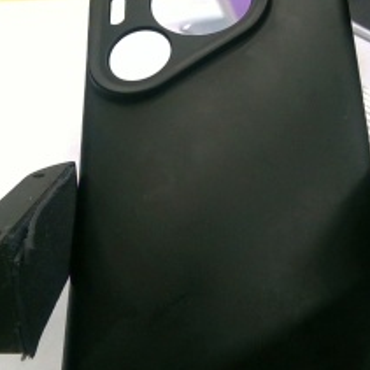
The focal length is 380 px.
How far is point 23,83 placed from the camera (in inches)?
10.23

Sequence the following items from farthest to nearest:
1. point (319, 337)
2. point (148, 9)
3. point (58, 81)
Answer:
1. point (58, 81)
2. point (148, 9)
3. point (319, 337)

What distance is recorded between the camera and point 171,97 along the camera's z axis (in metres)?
0.090

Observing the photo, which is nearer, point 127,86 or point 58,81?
point 127,86

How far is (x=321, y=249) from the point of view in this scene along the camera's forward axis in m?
0.076

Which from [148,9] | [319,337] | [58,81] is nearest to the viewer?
[319,337]

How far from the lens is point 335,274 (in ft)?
0.246

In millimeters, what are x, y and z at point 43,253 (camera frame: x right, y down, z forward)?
(-27, 13, 73)

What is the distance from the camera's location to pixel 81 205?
8.7 cm

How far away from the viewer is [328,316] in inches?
2.90

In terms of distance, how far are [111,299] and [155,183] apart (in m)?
0.026

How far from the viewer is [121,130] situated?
89 millimetres

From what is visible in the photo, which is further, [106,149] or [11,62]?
[11,62]

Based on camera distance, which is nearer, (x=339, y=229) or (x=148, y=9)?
(x=339, y=229)

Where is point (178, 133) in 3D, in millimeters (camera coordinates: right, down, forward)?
(-2, -12, 87)

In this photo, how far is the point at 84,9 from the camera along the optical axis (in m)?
0.358

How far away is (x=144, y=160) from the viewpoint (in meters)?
0.085

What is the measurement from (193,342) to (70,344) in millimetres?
26

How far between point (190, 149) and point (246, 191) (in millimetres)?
16

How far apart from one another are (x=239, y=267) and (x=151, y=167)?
29 millimetres

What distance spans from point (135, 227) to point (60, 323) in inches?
3.66

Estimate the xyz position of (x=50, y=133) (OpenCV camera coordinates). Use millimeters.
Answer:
(-82, -31, 229)

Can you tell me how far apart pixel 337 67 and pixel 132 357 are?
7.9cm
